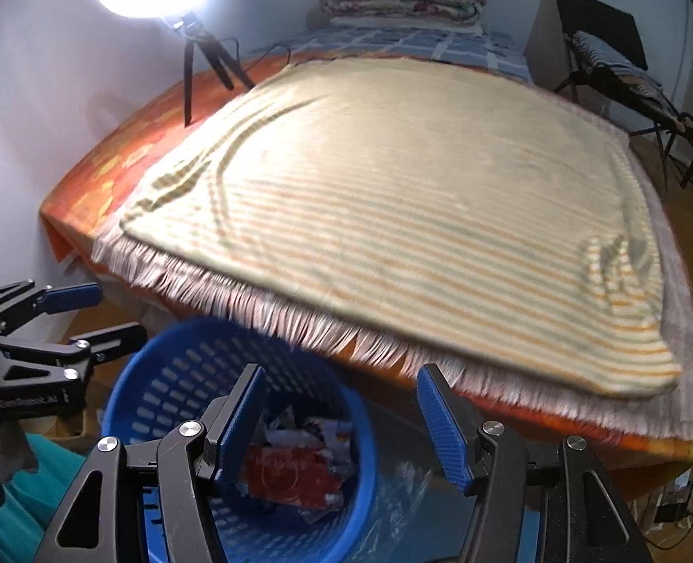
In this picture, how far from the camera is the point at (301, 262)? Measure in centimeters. Approximately 19.5 centimeters.
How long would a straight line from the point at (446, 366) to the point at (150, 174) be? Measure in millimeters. Approximately 377 millimeters.
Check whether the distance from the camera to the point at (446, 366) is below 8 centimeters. No.
